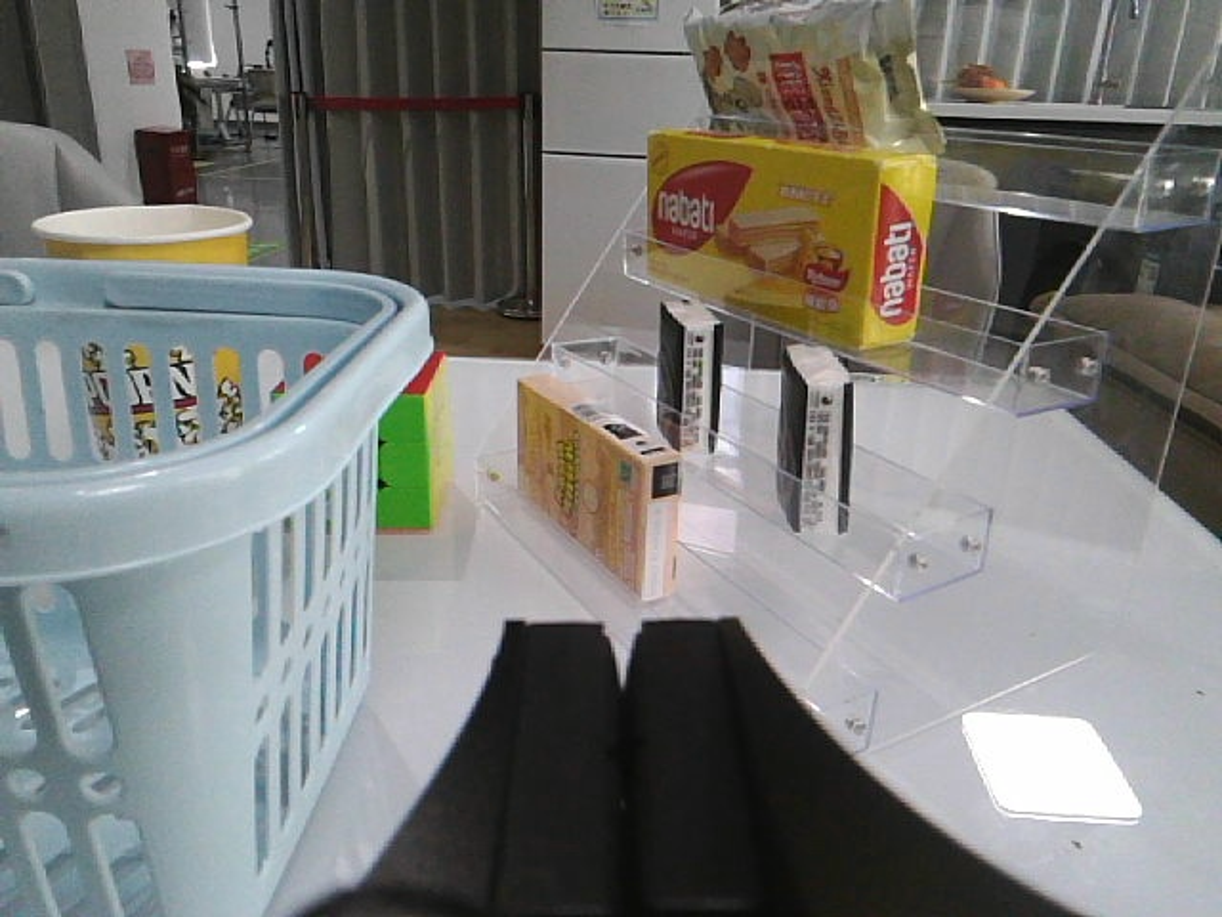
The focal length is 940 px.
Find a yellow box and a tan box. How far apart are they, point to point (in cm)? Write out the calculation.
Yellow box: pixel (795, 234), depth ≈ 48.3 cm
Tan box: pixel (600, 476), depth ≈ 51.6 cm
Offset in the image plane ≈ 16.1 cm
Depth offset = 51.6 - 48.3 = 3.3 cm
Distance = sqrt(offset in the image plane^2 + depth offset^2) = sqrt(16.1^2 + 3.3^2) = 16.4 cm
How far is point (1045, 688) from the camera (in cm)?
45.2
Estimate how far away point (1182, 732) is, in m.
0.42
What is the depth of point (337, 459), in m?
0.25
